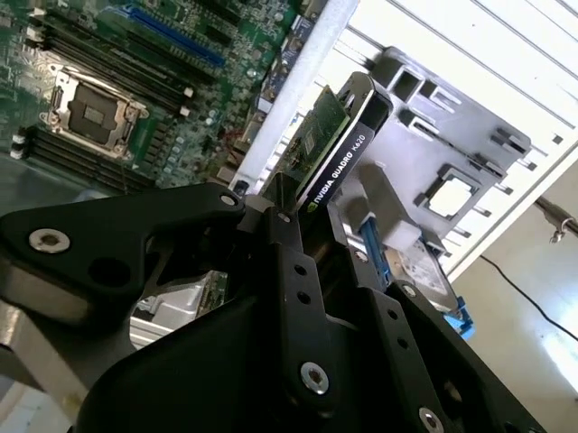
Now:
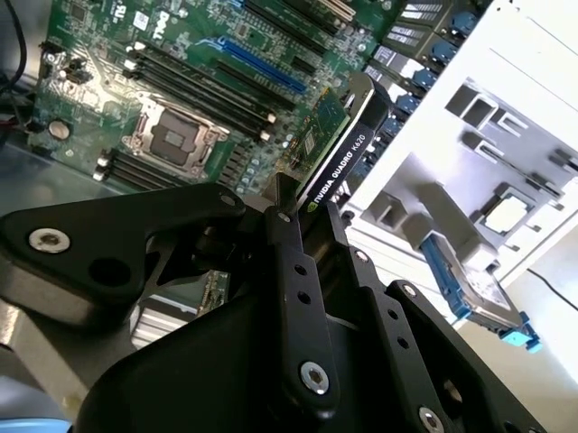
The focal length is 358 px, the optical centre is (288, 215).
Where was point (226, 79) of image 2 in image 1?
[140, 51]
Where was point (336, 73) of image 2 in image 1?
[255, 45]
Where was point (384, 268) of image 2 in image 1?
hidden
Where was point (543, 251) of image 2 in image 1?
[494, 237]
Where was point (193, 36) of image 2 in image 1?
[100, 4]
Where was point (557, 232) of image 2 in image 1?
[507, 217]
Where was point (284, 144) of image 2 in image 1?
[208, 121]
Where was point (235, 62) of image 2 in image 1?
[147, 33]
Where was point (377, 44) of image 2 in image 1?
[294, 13]
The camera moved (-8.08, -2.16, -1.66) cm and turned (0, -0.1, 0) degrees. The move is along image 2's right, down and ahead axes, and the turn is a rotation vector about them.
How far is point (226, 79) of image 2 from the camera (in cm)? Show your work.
In image 1: (140, 51)
Lens distortion: small
Corrected for the turn = (140, 51) rotated by (0, 0.1, 0) degrees = (141, 51)
Parallax in x = 141 - 226 = -85 px
Pixels from centre = 141 - 288 = -147 px
Depth = (focal length * move right - pixels from centre * move ahead) / parallax = (358 * (-8.08) - (-147) * (-1.66)) / (-85) = (-2892.64 - 244.02) / (-85) = -3136.66 / (-85) = 36.9 cm
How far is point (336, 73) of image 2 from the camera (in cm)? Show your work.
In image 1: (255, 45)
Lens distortion: small
Corrected for the turn = (255, 45) rotated by (0, 0.1, 0) degrees = (256, 45)
Parallax in x = 256 - 336 = -80 px
Pixels from centre = 256 - 288 = -32 px
Depth = (focal length * move right - pixels from centre * move ahead) / parallax = (358 * (-8.08) - (-32) * (-1.66)) / (-80) = (-2892.64 - 53.12) / (-80) = -2945.76 / (-80) = 36.8 cm
